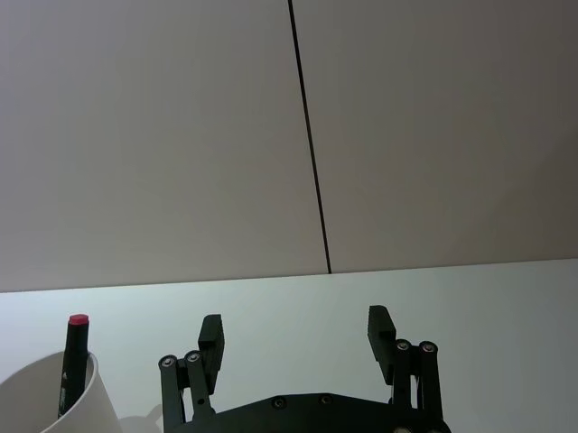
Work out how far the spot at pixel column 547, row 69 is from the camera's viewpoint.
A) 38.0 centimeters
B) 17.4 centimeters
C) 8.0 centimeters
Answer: A) 38.0 centimeters
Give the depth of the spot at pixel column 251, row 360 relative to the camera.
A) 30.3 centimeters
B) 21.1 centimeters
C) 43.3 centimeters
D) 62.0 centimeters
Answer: C) 43.3 centimeters
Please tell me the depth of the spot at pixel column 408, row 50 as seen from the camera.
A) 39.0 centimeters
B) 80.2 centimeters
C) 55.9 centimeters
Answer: A) 39.0 centimeters
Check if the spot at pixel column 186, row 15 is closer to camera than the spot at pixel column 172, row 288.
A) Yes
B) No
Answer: A) Yes
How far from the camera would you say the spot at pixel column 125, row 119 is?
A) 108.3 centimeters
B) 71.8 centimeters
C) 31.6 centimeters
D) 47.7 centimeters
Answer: D) 47.7 centimeters
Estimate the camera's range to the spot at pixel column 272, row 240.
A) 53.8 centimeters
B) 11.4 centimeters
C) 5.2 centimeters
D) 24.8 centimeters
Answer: A) 53.8 centimeters
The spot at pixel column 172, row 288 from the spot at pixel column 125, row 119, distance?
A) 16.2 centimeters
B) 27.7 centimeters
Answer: B) 27.7 centimeters
